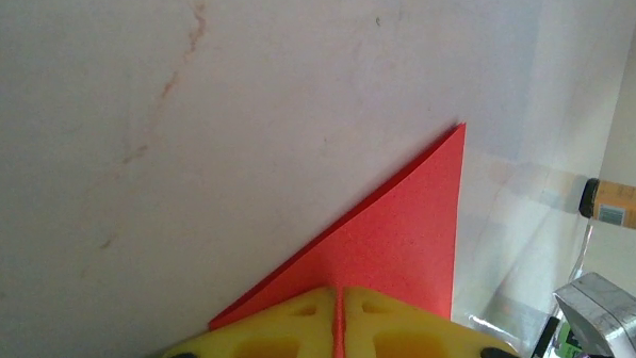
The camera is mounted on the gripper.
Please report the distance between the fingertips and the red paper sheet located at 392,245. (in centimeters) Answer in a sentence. The gap from the gripper tips to the red paper sheet located at 392,245 is around 2.8 centimeters.
